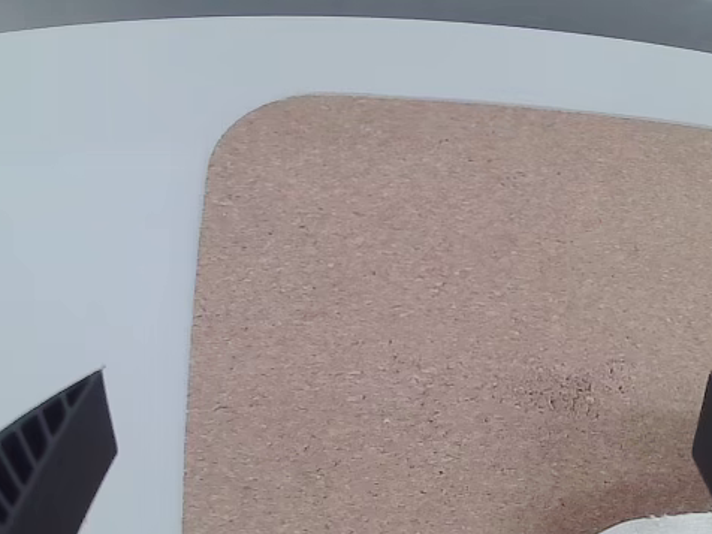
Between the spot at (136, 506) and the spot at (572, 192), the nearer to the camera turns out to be the spot at (136, 506).
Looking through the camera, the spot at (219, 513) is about 248 mm away.
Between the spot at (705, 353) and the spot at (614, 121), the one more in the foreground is the spot at (705, 353).
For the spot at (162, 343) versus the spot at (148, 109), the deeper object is the spot at (148, 109).
